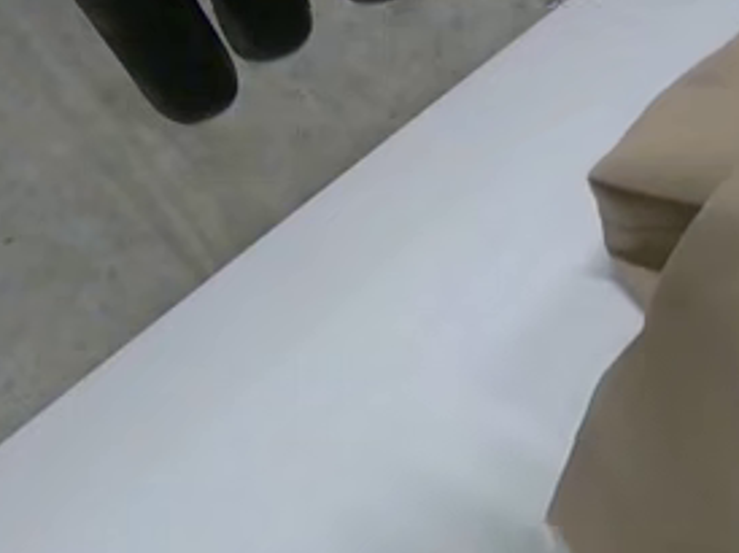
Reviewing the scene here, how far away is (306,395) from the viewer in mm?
496

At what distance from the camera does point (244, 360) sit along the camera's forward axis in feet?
1.83

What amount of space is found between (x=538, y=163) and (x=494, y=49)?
0.22m

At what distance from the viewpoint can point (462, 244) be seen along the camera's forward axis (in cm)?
53.0

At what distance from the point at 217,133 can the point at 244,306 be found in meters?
0.12

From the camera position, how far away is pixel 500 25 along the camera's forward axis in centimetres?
75.1

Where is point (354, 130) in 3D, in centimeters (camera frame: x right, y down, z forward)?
(-0.8, -9.6, 71.6)

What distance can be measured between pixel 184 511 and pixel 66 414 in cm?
17.5

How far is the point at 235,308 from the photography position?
62.0 centimetres

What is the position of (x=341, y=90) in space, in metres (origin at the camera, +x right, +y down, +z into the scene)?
(-0.016, -0.121, 0.709)

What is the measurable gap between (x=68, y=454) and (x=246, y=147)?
21.8 centimetres

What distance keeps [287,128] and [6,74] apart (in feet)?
0.53

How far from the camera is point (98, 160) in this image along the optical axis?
0.65m

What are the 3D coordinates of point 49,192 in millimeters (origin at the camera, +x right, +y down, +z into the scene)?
(-177, -47, 642)

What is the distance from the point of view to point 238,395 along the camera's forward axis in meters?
0.53

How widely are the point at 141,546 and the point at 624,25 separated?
1.363 ft

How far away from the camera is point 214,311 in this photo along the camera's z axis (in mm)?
633

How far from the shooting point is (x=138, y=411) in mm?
579
